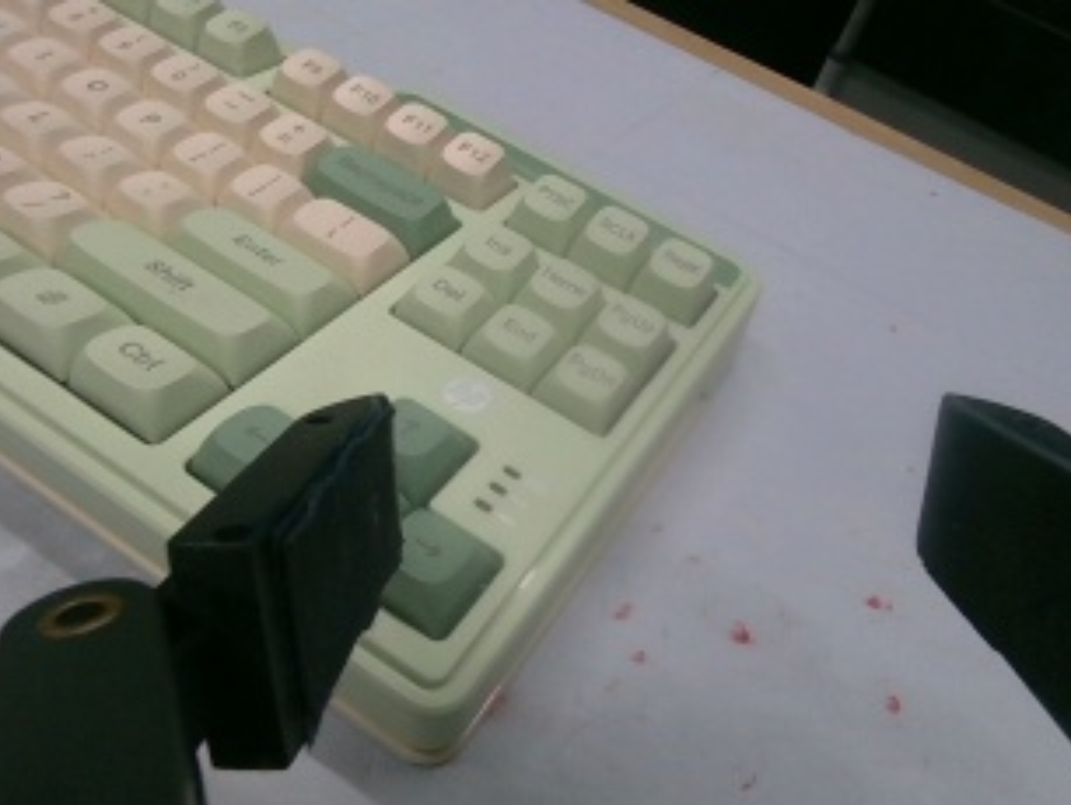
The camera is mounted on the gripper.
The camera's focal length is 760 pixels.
- In the image, to move the Ctrl key @ (134, 376) to the keyboard @ (201, 236), is the direction down or up?
- up
- Does the Ctrl key @ (134, 376) measure over 1.2 centimeters across?
- yep
